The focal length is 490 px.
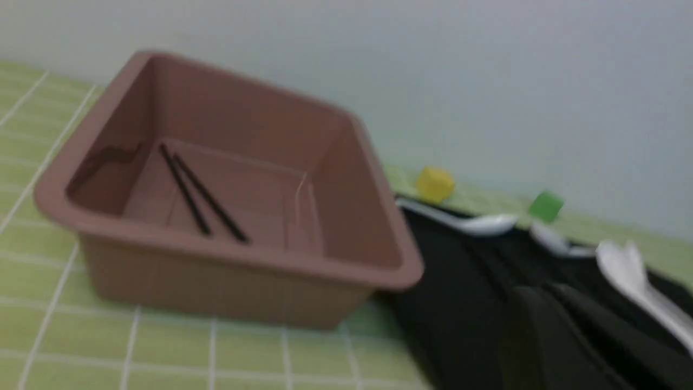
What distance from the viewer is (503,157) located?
729mm

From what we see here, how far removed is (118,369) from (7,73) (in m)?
0.398

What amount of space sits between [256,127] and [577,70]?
0.438 meters

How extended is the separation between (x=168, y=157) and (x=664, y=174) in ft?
2.482

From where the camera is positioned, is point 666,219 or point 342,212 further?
point 666,219

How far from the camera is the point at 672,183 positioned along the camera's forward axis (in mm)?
811

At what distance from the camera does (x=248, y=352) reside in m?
0.320

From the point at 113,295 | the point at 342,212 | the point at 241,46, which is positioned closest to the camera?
the point at 113,295

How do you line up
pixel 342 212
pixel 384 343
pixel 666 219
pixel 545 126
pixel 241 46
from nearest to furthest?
1. pixel 384 343
2. pixel 342 212
3. pixel 241 46
4. pixel 545 126
5. pixel 666 219

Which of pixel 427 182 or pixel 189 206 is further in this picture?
pixel 427 182

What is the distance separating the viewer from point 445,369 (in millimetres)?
366

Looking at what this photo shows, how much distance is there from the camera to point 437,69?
24.77 inches

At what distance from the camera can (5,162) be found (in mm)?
391

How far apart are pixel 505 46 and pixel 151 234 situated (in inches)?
20.59

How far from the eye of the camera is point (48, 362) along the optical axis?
0.870 ft

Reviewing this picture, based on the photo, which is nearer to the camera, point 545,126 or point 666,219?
point 545,126

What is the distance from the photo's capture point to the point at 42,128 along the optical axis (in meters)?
0.450

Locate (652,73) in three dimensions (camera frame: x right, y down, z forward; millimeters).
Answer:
(420, -176, 679)

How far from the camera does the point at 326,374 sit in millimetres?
329

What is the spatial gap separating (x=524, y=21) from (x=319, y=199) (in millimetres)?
345

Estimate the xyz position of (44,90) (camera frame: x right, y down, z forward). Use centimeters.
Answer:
(-31.8, -11.6, 51.3)

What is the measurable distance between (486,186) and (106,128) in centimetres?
56.9

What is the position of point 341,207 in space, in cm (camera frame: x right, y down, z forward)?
(-0.7, 0.6, 45.6)
